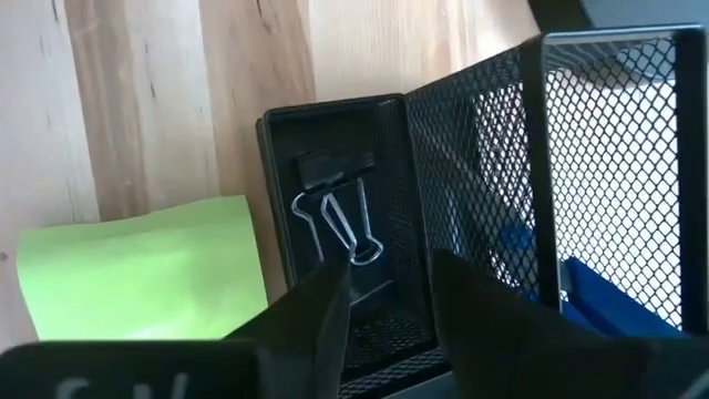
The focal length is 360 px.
Which of point x=336, y=337 and point x=301, y=145 is at the greater distance from the camera?
point x=301, y=145
Can you see whether point x=32, y=238 or point x=271, y=297 is farther from the camera?
point x=271, y=297
how far is point x=271, y=297 from point x=336, y=337 in real life
I need it in inches.
3.5
How much distance separates the camera from point x=155, y=187? I need it in inches.
5.5
